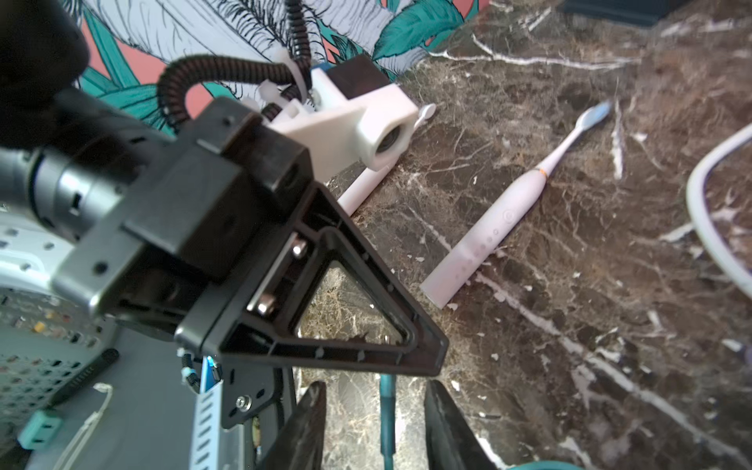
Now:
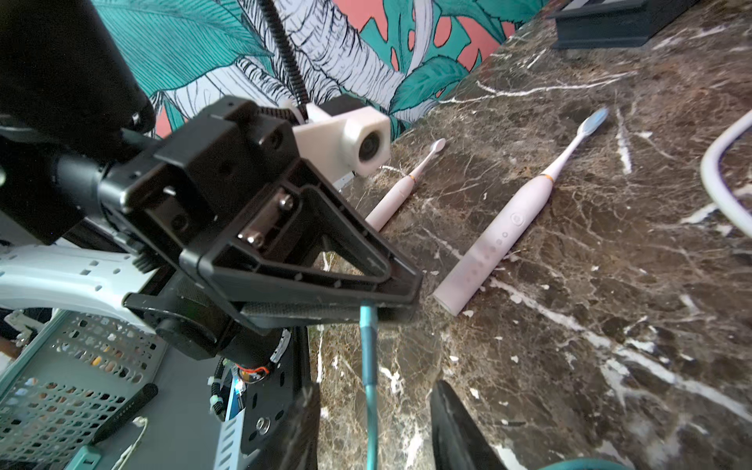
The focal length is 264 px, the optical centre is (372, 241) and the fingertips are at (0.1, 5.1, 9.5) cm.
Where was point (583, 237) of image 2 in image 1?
[568, 241]
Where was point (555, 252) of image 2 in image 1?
[541, 253]
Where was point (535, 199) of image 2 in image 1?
[527, 196]
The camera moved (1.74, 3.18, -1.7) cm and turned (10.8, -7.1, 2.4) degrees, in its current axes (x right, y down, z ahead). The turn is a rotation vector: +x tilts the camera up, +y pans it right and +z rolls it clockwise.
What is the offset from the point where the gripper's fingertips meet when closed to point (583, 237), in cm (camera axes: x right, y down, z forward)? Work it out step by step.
Match in image 1: (568, 241)
Lens distortion: small
Corrected for the turn = (568, 241) rotated by (-10.8, 7.1, -2.4) degrees = (629, 284)
Disparity in y = 284 - 237 = 47 px
Pixels from centre = 284 - 241 = 43 px
Depth = (focal length * move down - pixels from centre * move ahead) / disparity = (264 * 3.18 - 43 * (-1.7)) / 47 = (839.52 - (-73.1)) / 47 = 912.62 / 47 = 19.4 cm
Right of the camera = (x - centre x) * depth / focal length = (583 - 372) * 19.4 / 264 = 15.5 cm
Down from the camera = (y - centre y) * depth / focal length = (237 - 241) * 19.4 / 264 = -0.3 cm
Offset = (right, down, depth) - fingertips = (15.5, -0.3, 19.4) - (0.1, 5.1, 9.5) = (15.4, -5.4, 9.9) cm
Between the fingers? no
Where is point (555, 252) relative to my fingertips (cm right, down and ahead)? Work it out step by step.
Match in image 1: (541, 253)
Lens distortion: small
Corrected for the turn = (541, 253) rotated by (-10.8, 7.1, -2.4) degrees = (598, 299)
Disparity in y = 299 - 252 = 47 px
Pixels from centre = 299 - 241 = 58 px
Depth = (focal length * move down - pixels from centre * move ahead) / disparity = (264 * 3.18 - 58 * (-1.7)) / 47 = (839.52 - (-98.6)) / 47 = 938.12 / 47 = 20.0 cm
Right of the camera ~ 14.0 cm
Down from the camera ~ 0.7 cm
Offset = (right, down, depth) - fingertips = (14.0, 0.7, 20.0) - (0.1, 5.1, 9.5) = (13.9, -4.4, 10.5) cm
Between the fingers? no
